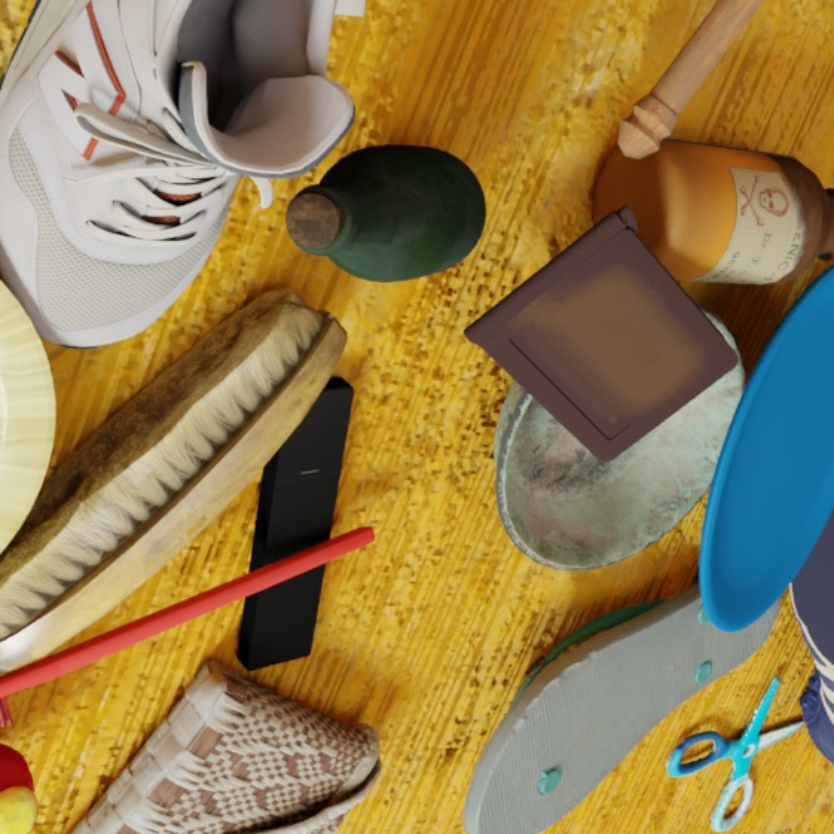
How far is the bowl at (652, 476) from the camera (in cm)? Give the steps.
Edge pixels: (493, 447), (722, 447)
Real size parallel to the image plane ≈ 12.0 cm
Size in pixels = 722 − 493 = 229 px
Focal length ≈ 1360 px
Distance from the camera = focal length × real size ÷ size in pixels = 1360 × 12.0 ÷ 229 = 71.3 cm
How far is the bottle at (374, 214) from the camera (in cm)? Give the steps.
Edge pixels: (286, 214), (485, 214)
Real size parallel to the image plane ≈ 7.5 cm
Size in pixels = 485 − 286 = 199 px
Distance from the camera = focal length × real size ÷ size in pixels = 1360 × 7.5 ÷ 199 = 51.3 cm
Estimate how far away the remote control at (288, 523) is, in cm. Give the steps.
Edge pixels: (332, 377), (284, 662)
Real size parallel to the image plane ≈ 13.6 cm
Size in pixels = √((332 − 284)² + (662 − 377)²) = 289 px
Distance from the camera = focal length × real size ÷ size in pixels = 1360 × 13.6 ÷ 289 = 64.0 cm
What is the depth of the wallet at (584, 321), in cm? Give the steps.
Edge pixels: (529, 395), (676, 280)
Real size parallel to the image plane ≈ 8.7 cm
Size in pixels = √((676 − 529)² + (395 − 280)²) = 187 px
Distance from the camera = focal length × real size ÷ size in pixels = 1360 × 8.7 ÷ 187 = 63.3 cm
